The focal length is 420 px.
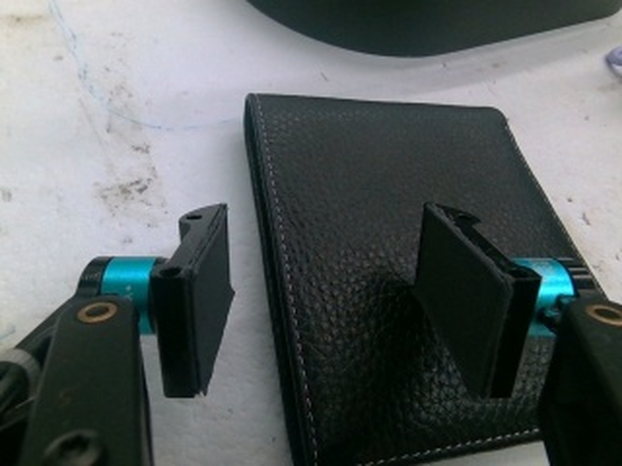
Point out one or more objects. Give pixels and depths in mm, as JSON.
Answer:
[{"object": "wallet", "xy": [381, 241], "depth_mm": 115}]

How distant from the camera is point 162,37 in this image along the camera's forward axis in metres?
0.175

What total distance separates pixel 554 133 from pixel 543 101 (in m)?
0.022

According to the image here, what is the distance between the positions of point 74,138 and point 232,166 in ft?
0.173

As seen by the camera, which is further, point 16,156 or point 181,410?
point 16,156

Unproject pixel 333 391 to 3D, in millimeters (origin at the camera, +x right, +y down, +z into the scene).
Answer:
(5, 37, 99)

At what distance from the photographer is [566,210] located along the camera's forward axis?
6.56 inches

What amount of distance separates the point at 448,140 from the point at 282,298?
0.283ft

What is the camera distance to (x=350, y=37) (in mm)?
193

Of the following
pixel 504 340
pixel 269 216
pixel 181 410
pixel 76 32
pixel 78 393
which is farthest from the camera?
pixel 76 32

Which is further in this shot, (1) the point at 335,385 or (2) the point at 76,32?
(2) the point at 76,32

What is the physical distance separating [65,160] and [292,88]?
0.091 metres

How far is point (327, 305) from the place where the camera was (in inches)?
4.34

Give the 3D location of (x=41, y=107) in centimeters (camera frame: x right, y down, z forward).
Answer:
(-9.3, -4.3, 14.0)

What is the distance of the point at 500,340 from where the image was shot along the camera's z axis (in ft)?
0.243

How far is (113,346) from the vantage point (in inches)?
2.25

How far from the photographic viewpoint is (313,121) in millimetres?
145

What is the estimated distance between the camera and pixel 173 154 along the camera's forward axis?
0.464 feet
